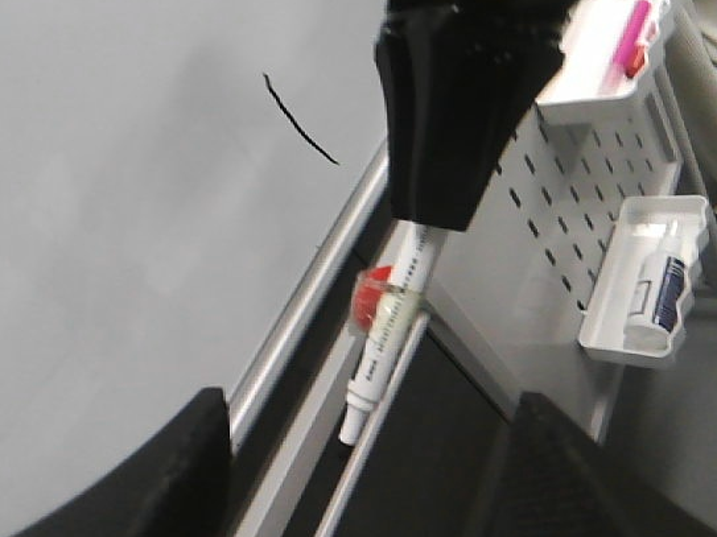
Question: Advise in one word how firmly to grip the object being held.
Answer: Gently

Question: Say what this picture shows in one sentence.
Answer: A white marker-like object is held by a dark gripper beside a whiteboard with a short black line on it.

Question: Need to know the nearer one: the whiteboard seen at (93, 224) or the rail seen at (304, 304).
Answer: whiteboard

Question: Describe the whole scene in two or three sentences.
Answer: A whiteboard with a short black stroke fills the left side, bordered by a metal frame. A dark gripper holds a slim white marker-like object near the frame, with something red and rounded behind it. On the right, white trays sit by a grey panel with holes, one holding a small white and dark blue container and another holding a pink item.

